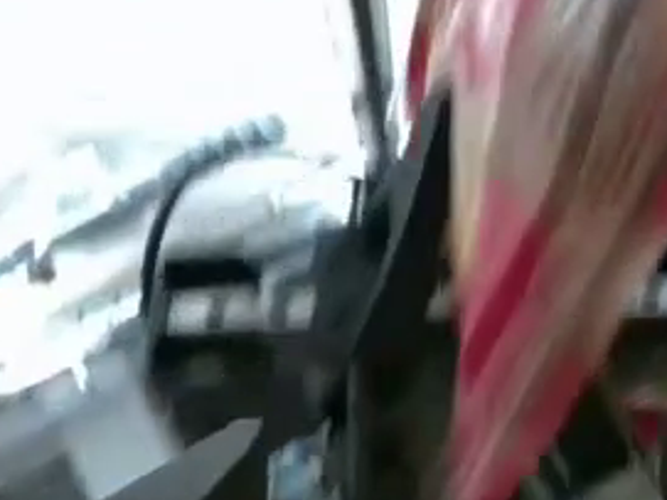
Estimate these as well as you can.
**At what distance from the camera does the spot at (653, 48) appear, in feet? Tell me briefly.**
The camera is 0.3 feet from the spot at (653, 48).

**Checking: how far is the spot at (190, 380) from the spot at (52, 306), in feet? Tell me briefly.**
It comes to 15.4 feet.

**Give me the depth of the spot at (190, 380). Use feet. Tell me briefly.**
About 0.8 feet from the camera.

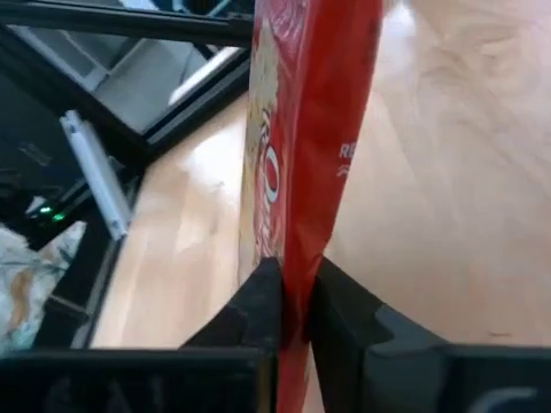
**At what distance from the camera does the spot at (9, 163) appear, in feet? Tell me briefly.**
The camera is 1.6 feet from the spot at (9, 163).

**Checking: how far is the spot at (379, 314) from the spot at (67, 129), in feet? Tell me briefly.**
It comes to 1.4 feet.

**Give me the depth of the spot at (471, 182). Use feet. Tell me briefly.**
About 0.5 feet from the camera.

